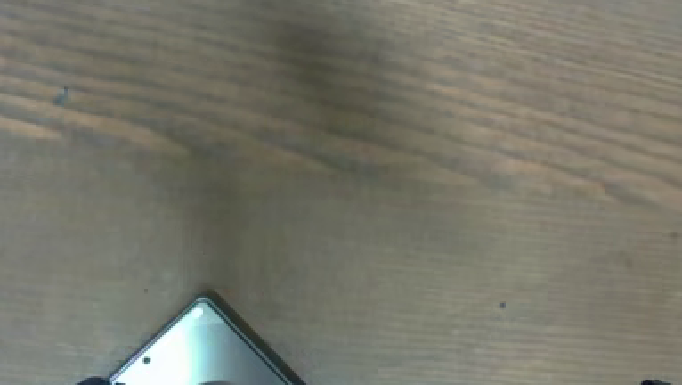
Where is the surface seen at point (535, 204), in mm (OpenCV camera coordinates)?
(114, 7, 331)

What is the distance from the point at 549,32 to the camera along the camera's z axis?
36.6cm

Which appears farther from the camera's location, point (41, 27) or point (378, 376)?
point (41, 27)

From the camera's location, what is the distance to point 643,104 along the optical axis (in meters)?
0.362

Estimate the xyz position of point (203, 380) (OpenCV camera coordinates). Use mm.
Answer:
(-63, 87, 271)

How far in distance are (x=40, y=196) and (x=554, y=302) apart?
0.275 meters

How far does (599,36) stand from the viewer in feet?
1.218

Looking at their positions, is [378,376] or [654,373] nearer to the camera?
[378,376]

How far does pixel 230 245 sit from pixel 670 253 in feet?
0.848

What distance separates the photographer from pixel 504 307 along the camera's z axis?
0.312 metres

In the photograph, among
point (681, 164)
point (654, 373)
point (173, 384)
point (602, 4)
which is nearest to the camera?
point (173, 384)

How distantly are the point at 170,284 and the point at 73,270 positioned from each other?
45 mm

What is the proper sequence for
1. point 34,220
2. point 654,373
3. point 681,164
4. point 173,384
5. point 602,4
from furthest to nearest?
point 602,4 > point 681,164 > point 654,373 > point 34,220 > point 173,384

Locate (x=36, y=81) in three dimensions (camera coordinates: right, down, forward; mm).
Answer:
(-156, -57, 309)

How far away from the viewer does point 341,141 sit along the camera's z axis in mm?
324

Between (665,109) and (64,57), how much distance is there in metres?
0.359

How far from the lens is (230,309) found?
29.1 cm

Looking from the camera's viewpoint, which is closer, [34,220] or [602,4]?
[34,220]

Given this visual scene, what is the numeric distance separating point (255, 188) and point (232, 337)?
7.9cm

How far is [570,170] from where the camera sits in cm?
34.1

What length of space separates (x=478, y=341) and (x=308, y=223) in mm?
110

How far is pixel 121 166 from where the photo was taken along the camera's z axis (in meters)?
0.303

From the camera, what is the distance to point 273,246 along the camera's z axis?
0.302 m
